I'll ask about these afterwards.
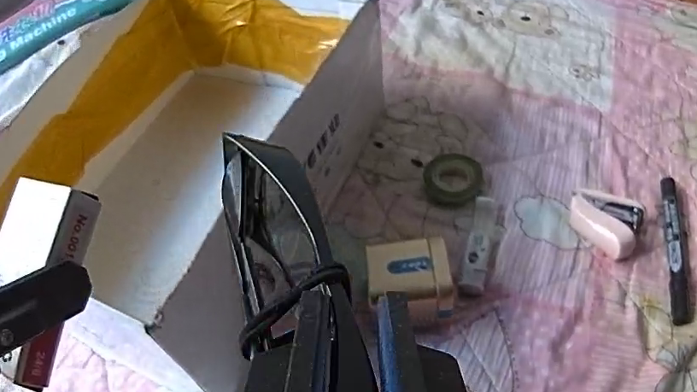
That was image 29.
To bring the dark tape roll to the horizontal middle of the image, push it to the left.
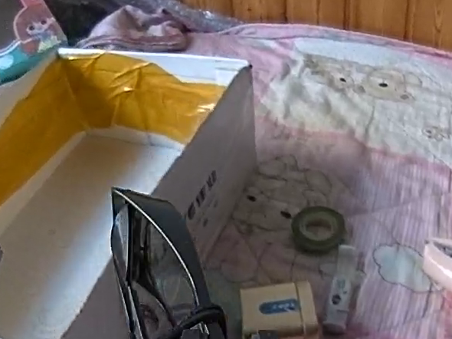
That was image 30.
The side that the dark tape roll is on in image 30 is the right.
